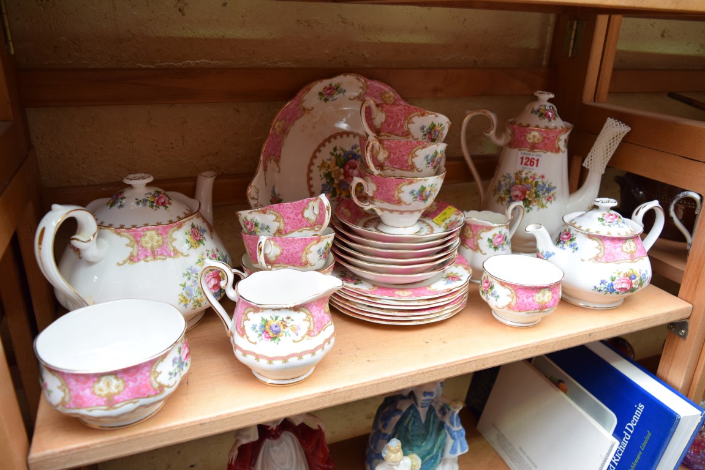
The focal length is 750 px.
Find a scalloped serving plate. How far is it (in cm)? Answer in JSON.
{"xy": [316, 141], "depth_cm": 92.4}
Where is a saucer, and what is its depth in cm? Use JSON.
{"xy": [427, 222], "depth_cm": 88.0}
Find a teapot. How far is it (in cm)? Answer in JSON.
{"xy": [135, 247], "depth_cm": 74.0}
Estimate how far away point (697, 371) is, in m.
0.93
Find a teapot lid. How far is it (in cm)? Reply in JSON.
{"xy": [144, 205], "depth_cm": 76.0}
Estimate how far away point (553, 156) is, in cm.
93.6
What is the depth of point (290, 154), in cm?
91.8
